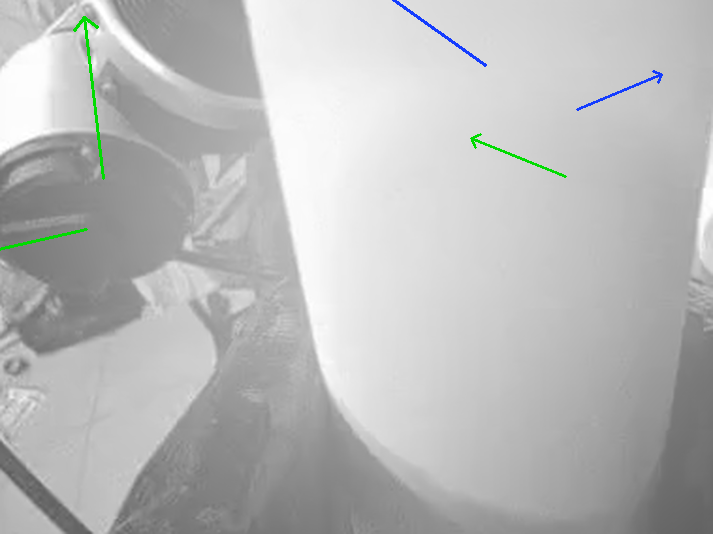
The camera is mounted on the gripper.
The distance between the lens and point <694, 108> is 2 inches.
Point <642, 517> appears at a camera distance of 3 inches.
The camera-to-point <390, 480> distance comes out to 3 inches.
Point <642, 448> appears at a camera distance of 3 inches.
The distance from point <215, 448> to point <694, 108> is 2 inches.
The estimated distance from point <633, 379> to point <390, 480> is 1 inch.
